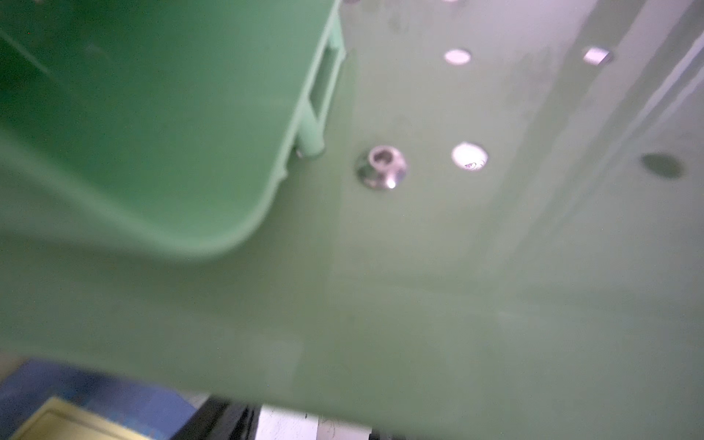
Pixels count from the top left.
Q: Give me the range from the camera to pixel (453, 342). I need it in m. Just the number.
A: 0.031
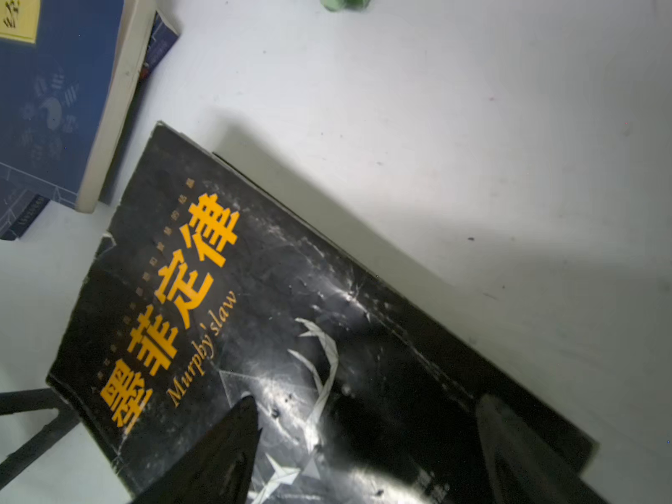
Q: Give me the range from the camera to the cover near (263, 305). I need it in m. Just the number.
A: 0.123
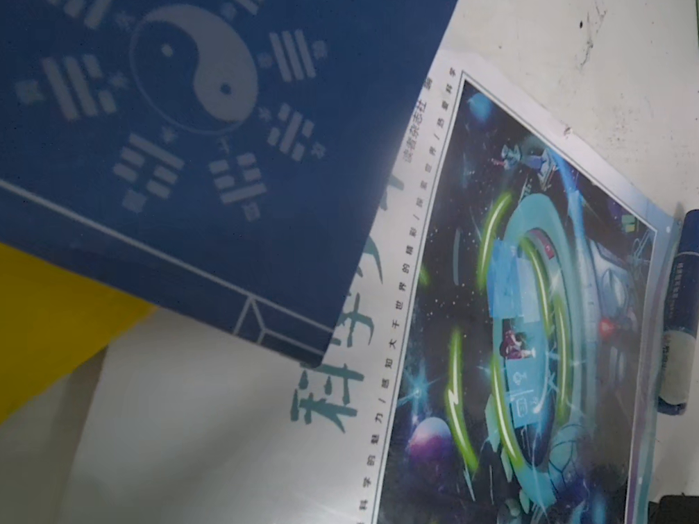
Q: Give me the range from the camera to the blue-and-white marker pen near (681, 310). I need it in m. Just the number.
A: 0.253
